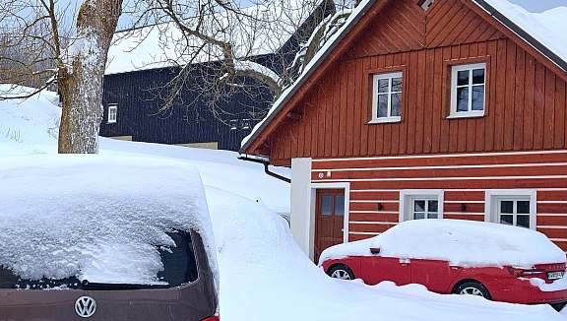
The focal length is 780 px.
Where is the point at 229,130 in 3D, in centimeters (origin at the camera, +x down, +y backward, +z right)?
(-137, -3590, -249)

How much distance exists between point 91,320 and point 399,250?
33.8ft

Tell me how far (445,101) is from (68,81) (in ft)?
30.8

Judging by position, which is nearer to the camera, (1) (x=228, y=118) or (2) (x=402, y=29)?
(2) (x=402, y=29)

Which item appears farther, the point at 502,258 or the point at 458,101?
the point at 458,101

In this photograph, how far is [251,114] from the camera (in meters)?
35.4

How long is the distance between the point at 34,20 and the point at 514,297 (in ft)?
27.8

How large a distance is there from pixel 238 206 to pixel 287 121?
514 centimetres

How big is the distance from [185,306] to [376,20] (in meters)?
14.8

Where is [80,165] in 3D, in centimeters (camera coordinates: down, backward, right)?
(3, -475, -126)

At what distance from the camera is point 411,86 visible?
17.8 m

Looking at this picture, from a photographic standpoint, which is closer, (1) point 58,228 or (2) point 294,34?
(1) point 58,228

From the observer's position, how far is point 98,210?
14.8 feet

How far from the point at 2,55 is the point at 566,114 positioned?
34.7ft

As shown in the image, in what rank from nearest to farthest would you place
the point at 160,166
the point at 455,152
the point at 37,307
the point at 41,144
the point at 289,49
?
the point at 37,307
the point at 160,166
the point at 455,152
the point at 41,144
the point at 289,49

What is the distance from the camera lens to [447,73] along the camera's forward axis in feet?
56.9

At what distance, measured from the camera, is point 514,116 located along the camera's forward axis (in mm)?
16418

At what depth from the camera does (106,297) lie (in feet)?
13.9

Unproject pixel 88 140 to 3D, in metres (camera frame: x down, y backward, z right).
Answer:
(-0.28, -10.37, -2.64)

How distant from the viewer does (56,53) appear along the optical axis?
10.9 m

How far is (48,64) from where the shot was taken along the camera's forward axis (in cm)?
1158

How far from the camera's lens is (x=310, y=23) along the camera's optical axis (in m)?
33.4

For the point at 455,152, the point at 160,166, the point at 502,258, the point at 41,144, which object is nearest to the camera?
the point at 160,166
